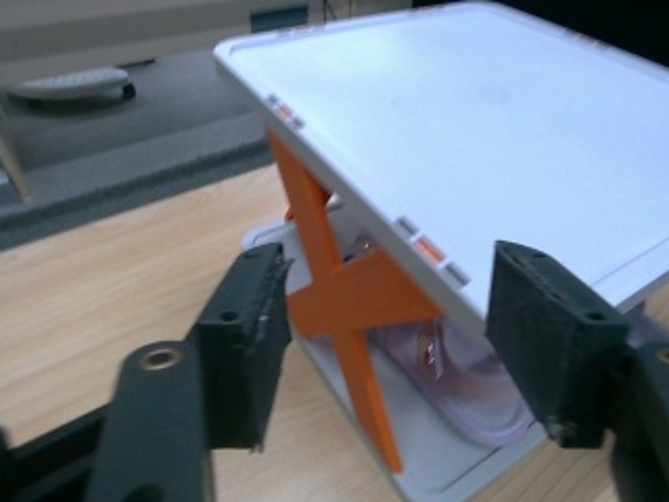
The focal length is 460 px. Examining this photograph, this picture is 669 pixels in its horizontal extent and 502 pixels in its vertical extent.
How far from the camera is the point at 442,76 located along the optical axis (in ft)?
0.87

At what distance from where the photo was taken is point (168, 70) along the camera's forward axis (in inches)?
77.47

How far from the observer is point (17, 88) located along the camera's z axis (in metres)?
1.63

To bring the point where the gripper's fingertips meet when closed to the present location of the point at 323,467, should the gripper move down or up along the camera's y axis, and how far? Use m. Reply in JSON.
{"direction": "down", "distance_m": 0.120}

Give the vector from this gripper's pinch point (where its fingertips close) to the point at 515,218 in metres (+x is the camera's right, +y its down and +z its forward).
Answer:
(0.059, -0.020, 0.062)

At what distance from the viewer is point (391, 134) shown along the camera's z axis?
21.5 cm

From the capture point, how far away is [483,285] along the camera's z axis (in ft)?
0.48

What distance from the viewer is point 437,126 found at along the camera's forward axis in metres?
0.22

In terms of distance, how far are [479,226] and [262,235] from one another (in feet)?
0.84

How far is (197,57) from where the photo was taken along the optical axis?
207.4 cm

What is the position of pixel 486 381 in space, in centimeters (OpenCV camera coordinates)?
(8.4, 7.2, 24.9)

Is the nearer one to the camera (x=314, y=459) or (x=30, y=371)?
(x=314, y=459)

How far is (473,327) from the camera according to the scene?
5.50 inches

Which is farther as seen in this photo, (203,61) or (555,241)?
(203,61)

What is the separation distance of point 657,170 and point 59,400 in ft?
1.18

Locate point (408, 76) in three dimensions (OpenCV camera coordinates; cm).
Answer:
(4.3, -10.2, 26.3)

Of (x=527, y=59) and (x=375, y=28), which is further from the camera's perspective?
(x=375, y=28)

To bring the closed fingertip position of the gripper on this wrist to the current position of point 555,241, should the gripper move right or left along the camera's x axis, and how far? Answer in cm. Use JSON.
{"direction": "right", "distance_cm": 7.1}

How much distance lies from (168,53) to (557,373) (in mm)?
1539

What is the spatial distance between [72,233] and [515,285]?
411 mm

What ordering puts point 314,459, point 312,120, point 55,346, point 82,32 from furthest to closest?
point 82,32, point 55,346, point 314,459, point 312,120

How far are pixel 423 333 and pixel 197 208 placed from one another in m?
0.26

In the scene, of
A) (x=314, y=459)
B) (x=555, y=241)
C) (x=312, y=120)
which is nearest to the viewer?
(x=555, y=241)

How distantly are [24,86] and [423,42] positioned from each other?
181.9cm

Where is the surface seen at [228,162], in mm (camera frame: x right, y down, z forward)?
(-349, -295, 1512)

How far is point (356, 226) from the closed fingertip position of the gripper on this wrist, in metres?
0.30

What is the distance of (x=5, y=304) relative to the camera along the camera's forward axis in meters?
0.34
